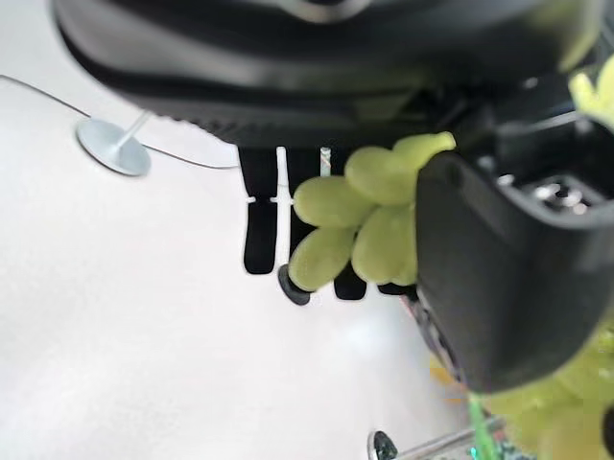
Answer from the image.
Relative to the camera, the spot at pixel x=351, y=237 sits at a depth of 0.103 m.
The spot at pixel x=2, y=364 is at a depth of 0.524 m.
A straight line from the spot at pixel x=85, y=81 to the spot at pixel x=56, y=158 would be 0.463 m long.
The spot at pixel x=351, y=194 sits 0.088 m from the camera.
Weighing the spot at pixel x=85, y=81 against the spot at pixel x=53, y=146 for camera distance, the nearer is the spot at pixel x=53, y=146.
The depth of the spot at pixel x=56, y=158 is 0.828 m.
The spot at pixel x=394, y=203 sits 0.097 m from the camera.
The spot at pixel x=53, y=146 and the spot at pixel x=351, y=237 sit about 1.106 m from each other.
